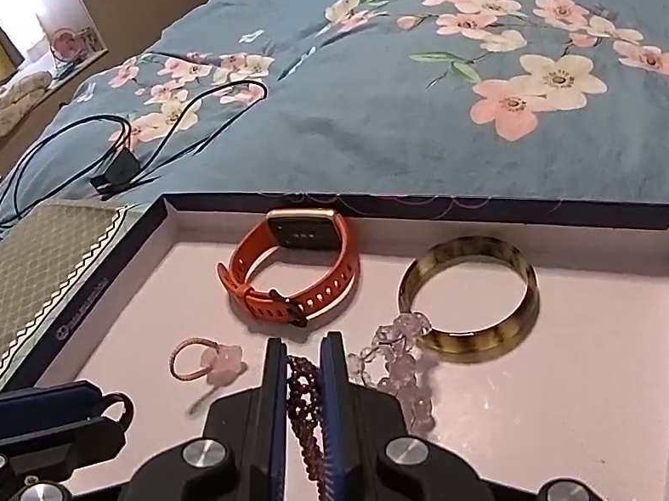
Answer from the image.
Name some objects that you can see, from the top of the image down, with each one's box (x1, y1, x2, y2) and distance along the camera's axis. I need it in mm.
- red smartwatch: [217, 209, 359, 327], 278 mm
- brown patterned bangle: [398, 236, 540, 360], 197 mm
- clear crystal bracelet: [346, 312, 435, 436], 187 mm
- pink hair tie: [168, 337, 247, 387], 237 mm

